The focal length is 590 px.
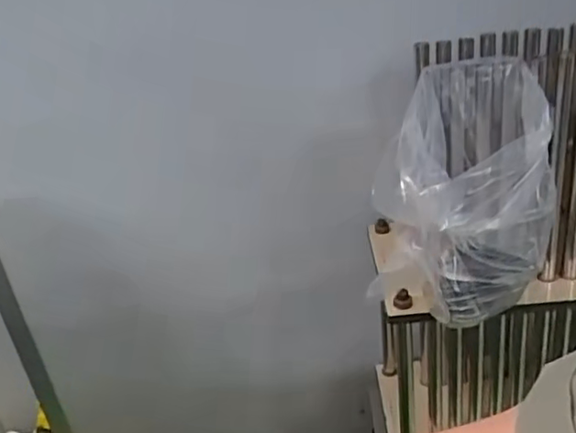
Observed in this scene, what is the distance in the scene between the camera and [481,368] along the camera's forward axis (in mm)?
879

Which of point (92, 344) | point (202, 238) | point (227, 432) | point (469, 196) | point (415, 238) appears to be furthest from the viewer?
point (227, 432)

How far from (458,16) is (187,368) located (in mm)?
814

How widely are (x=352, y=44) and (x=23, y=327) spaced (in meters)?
0.802

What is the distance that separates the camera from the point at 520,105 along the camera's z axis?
66.2cm

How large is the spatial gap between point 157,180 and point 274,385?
0.589 m

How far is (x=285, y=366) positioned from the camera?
1200 millimetres

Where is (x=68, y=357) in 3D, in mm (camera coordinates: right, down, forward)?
(-422, 271, 1136)

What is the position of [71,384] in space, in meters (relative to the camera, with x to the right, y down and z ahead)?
(-0.429, 0.333, 1.167)

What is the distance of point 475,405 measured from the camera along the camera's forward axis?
91.9 centimetres

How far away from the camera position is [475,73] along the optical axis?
2.185ft

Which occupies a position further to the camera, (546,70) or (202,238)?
(202,238)

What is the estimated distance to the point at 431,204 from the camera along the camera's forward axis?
644mm

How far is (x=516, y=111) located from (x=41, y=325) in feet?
2.907

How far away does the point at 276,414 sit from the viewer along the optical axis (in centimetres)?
125.2

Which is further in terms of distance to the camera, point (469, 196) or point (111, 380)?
point (111, 380)

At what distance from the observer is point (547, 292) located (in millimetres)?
794

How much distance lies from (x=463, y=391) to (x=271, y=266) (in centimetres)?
38.5

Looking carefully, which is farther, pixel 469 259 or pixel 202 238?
pixel 202 238

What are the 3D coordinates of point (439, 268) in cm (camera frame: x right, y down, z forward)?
(18.2, 6.2, 70.9)

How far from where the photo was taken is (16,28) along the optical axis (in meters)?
0.727

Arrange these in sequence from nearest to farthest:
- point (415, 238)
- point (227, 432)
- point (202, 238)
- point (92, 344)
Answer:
1. point (415, 238)
2. point (202, 238)
3. point (92, 344)
4. point (227, 432)
